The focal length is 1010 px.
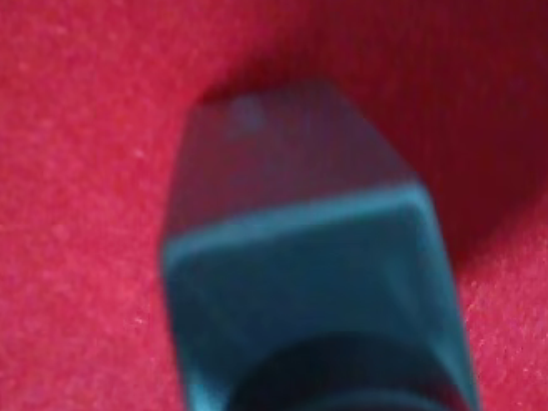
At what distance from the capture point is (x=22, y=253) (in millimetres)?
226

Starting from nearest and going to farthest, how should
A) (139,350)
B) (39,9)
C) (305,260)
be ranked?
(305,260) < (39,9) < (139,350)

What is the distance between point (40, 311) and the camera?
230mm

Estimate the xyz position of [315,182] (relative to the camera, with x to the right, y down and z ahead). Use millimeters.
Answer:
(5, -3, 133)

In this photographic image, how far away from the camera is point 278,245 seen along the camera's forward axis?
12.2 centimetres

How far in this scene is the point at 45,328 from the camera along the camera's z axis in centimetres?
23.1

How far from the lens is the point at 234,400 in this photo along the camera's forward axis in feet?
0.399

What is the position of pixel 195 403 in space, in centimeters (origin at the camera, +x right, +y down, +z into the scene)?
(-1.0, 2.4, 12.6)

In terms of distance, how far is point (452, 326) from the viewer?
0.126 meters

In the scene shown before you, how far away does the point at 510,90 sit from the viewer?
0.219m

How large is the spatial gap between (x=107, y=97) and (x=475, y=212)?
3.35 inches

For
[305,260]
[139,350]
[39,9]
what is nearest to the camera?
[305,260]

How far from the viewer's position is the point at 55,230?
0.225 metres

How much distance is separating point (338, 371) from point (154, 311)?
0.124 m

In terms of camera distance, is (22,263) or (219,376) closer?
(219,376)

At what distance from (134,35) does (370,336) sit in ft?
0.373

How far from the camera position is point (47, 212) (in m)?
0.224

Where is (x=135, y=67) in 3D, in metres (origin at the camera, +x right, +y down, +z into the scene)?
(-0.029, -0.029, 0.216)

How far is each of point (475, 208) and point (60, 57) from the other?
0.096 metres

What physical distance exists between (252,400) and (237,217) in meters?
0.023

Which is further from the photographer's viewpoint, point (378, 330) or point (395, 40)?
point (395, 40)

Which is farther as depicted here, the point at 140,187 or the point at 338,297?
the point at 140,187

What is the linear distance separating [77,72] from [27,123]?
16mm
